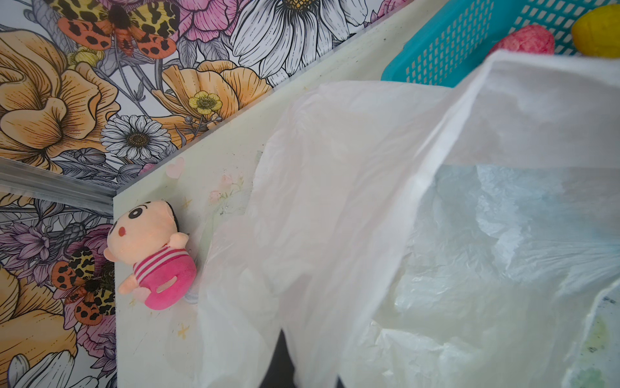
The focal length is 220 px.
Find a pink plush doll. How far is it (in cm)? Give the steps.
Pixel: (147, 241)
Edges: (132, 209), (170, 306)
Size in pixels = sqrt((170 - 132)**2 + (306 - 209)**2) = 104 px
Actual size ~ 16.6 cm
Depth = focal length * actual size / size in pixels = 220 * 16.6 / 104 = 35.1 cm
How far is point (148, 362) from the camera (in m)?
0.38
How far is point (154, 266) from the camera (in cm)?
35.1
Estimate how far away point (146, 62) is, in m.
0.36
